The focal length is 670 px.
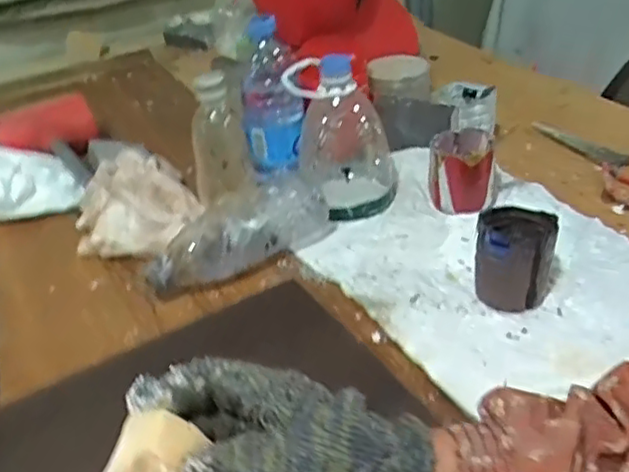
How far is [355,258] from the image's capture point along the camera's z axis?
670 mm

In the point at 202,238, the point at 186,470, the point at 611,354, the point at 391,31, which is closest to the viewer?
the point at 186,470

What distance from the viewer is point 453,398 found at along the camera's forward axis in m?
0.523

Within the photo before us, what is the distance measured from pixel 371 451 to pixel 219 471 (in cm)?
7.0

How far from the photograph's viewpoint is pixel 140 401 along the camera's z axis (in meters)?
0.330

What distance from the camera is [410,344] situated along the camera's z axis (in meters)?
0.565

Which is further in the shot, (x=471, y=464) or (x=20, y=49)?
(x=20, y=49)

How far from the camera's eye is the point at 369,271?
2.144 feet

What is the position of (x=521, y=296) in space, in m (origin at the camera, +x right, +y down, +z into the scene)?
(0.183, 0.053, 0.590)

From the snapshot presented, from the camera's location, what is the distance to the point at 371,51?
950 millimetres

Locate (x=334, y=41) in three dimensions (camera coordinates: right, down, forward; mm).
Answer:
(22, -213, 731)

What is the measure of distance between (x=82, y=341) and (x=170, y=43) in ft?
2.451

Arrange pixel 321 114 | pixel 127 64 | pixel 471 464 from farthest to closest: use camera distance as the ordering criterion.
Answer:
pixel 127 64 > pixel 321 114 > pixel 471 464

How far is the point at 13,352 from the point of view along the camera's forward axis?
0.608 metres

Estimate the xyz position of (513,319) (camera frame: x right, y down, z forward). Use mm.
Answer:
(175, 73, 587)

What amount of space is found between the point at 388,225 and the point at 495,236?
17.0cm

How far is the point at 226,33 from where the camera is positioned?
981mm

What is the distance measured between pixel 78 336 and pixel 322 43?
1.338 ft

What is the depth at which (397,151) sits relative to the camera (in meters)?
0.786

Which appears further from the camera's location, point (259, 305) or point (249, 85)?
point (249, 85)

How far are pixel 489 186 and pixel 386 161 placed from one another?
11.3cm

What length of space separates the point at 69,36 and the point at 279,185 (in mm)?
765

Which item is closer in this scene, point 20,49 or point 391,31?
point 391,31
